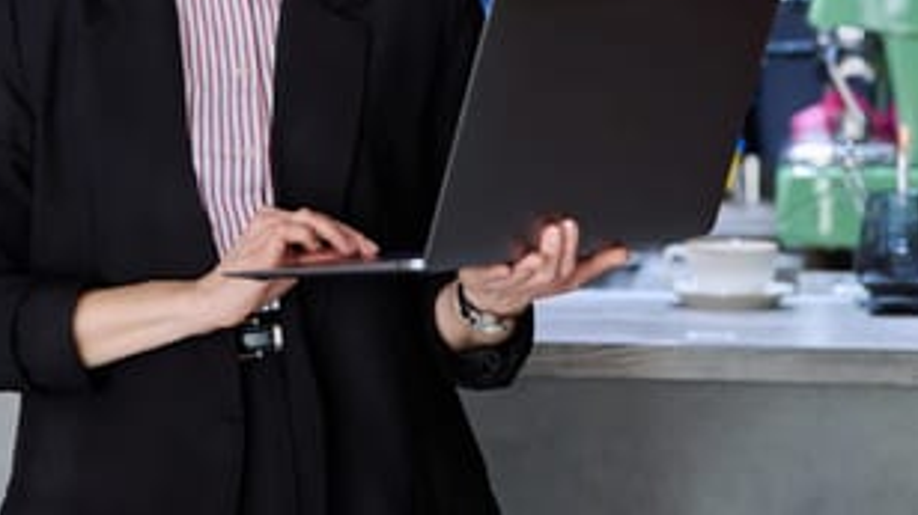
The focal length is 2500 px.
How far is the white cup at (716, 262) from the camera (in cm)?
253.3
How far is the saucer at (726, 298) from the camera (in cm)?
252.0
